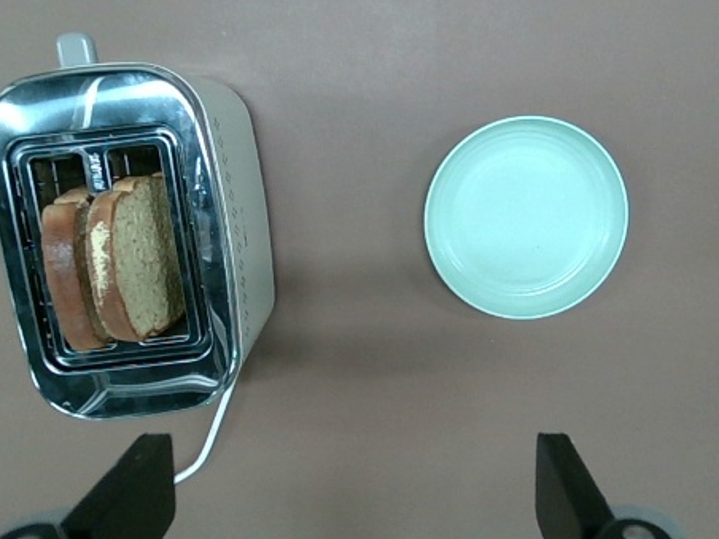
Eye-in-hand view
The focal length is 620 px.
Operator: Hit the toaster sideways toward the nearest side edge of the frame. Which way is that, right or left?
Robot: Left.
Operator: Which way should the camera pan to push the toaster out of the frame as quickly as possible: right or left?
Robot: Right.
